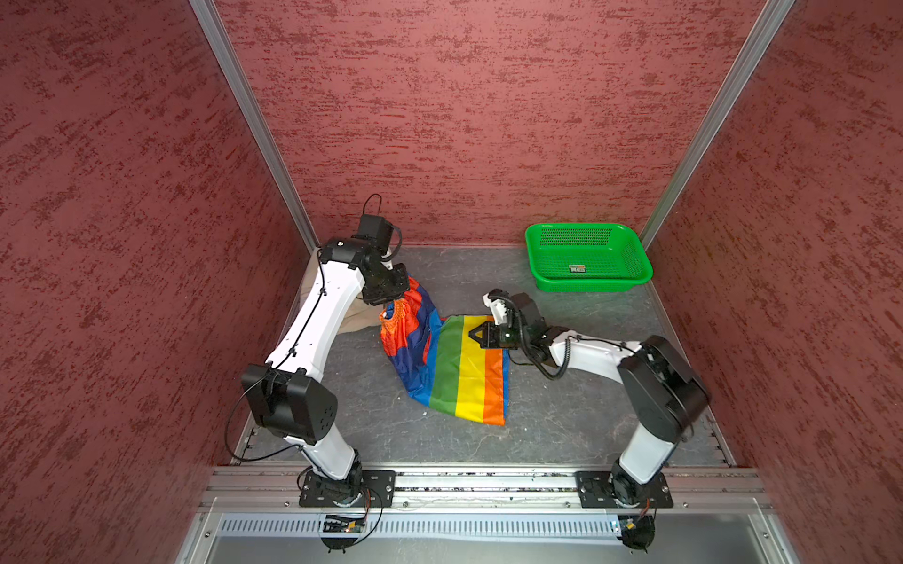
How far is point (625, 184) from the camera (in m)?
1.075
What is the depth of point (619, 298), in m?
1.110
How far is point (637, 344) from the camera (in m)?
0.540
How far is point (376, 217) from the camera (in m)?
0.635
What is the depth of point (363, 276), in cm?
55.6
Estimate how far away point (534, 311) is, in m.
0.741
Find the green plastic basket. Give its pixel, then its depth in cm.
(606, 258), 121.2 cm
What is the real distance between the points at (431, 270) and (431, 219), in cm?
17.5
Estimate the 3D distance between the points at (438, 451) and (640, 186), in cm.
98.1
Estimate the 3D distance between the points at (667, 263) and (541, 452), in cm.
74.3
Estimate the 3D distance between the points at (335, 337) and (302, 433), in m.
0.135
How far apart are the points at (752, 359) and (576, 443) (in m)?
0.454
